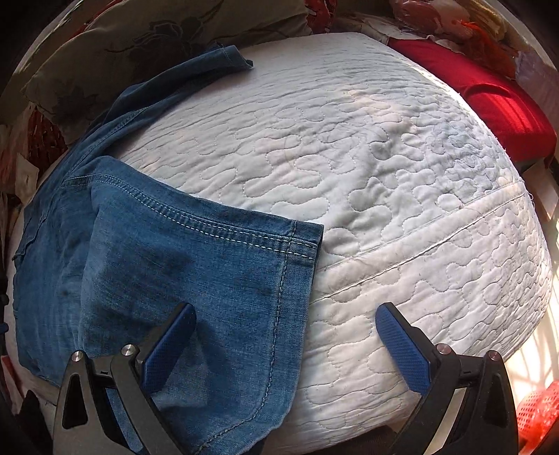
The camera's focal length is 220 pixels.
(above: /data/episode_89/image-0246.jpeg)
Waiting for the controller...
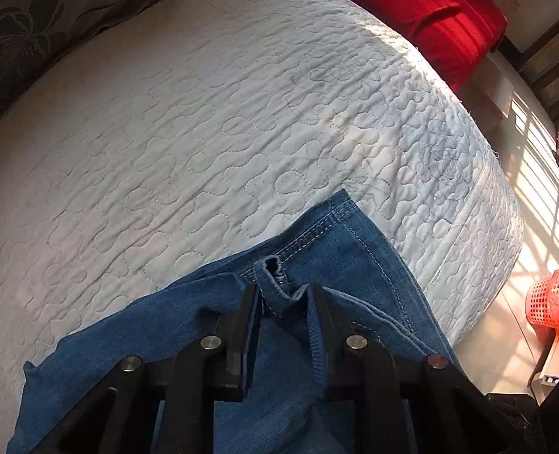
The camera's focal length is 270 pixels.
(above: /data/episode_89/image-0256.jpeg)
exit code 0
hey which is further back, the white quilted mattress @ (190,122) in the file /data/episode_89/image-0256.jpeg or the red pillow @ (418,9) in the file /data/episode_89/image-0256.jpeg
The red pillow is further away.

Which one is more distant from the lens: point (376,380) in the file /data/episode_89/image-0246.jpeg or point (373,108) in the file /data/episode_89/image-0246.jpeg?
It's point (373,108) in the file /data/episode_89/image-0246.jpeg.

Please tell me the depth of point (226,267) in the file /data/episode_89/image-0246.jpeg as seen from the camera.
Roughly 11.9 cm from the viewpoint.

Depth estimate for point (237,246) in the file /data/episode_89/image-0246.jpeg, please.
It's roughly 12.1 cm from the lens.

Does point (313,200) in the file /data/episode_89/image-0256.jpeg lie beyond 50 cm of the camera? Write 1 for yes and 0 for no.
0

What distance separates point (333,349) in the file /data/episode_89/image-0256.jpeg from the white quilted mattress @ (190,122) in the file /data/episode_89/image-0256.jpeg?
About 20.0 cm.

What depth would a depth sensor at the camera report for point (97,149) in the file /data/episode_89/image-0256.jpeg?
About 18.5 cm.

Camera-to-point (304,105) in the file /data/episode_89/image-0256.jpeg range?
I'd estimate 22.1 cm.

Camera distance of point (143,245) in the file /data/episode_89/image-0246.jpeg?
Somewhere near 10.8 cm.

